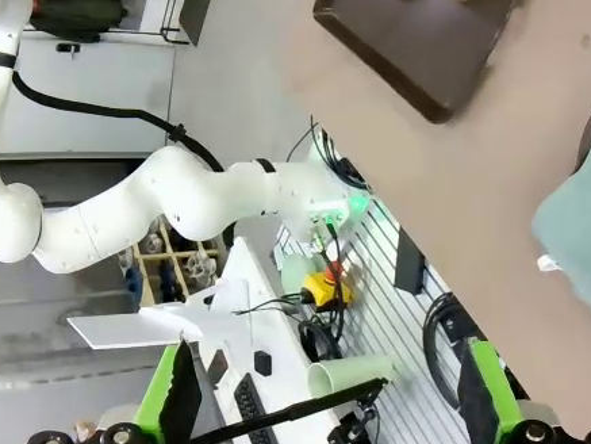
Query: Range to the spot at pixel [340, 171]? Answer in cm. A rough figure will do. Just the number.
Result: 100
Query: I wonder if the spot at pixel [571, 68] is further away from the camera than the spot at pixel [348, 320]. Return a boolean.
Result: false
Query: What depth does the camera see the spot at pixel [22, 393] at? Answer in cm. A rough figure will do. Just the number.
Result: 254
Query: Report the point-to-point distance between the spot at pixel [571, 68] and the spot at pixel [375, 138]. Answer in cm. A rough figure will do. Just the number.
Result: 34
Query: What distance separates the spot at pixel [587, 92] from the camera? Answer in cm. A rough figure will do. Just the number.
Result: 44
Query: How far off is the spot at pixel [387, 402] from whoever took this picture? Answer in cm. A rough figure will do. Just the number.
Result: 95
